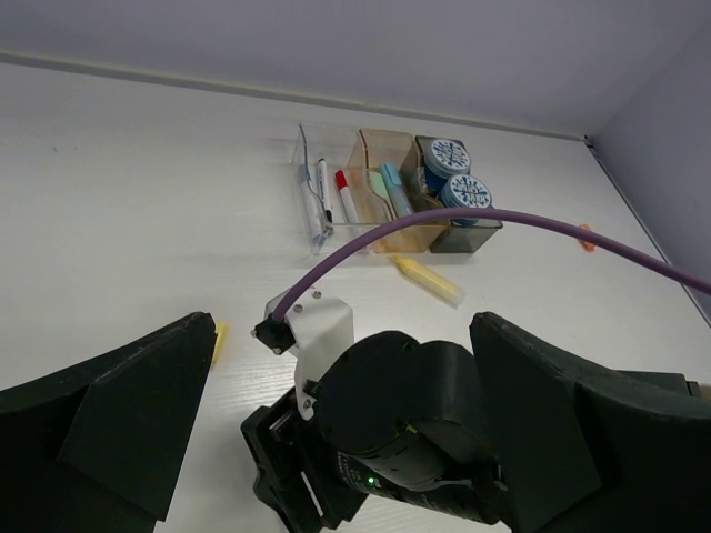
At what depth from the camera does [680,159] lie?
2.618 feet

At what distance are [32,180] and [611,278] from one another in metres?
0.78

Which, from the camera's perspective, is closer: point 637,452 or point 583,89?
point 637,452

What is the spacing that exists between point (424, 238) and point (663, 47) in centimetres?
64.7

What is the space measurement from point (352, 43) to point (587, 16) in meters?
0.39

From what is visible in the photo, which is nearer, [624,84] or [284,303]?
[284,303]

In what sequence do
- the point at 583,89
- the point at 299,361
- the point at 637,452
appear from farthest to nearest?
the point at 583,89 → the point at 299,361 → the point at 637,452

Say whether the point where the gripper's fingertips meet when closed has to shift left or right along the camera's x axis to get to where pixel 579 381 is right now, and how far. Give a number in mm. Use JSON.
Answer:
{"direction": "right", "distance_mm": 49}

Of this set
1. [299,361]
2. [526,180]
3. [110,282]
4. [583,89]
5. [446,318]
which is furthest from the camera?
[583,89]

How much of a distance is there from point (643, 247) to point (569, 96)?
0.32 m

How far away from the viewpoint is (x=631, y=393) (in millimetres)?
76

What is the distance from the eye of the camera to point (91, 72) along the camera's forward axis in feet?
1.84

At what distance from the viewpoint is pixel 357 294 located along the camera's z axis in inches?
19.66

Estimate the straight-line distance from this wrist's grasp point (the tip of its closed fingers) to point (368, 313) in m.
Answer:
0.34

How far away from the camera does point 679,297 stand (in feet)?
2.35

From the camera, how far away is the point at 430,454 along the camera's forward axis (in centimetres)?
18.7

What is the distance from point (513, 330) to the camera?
0.12 m

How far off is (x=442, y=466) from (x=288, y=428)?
0.362 ft

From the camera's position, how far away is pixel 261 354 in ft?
1.39

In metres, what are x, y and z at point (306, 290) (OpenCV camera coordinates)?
(-0.033, 0.011, 0.274)

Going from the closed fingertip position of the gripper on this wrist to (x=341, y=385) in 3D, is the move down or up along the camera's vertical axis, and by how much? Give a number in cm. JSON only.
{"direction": "down", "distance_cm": 3.7}

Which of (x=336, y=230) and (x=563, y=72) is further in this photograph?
(x=563, y=72)

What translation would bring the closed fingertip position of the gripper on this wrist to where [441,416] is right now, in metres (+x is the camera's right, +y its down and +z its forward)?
(0.037, 0.039, 0.015)

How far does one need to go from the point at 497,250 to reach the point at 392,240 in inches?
7.32

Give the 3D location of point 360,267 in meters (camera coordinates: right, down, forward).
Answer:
(0.002, -0.007, 0.524)

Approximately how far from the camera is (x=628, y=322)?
63.8 centimetres

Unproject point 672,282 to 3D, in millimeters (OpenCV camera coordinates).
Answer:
(536, 17, 734)
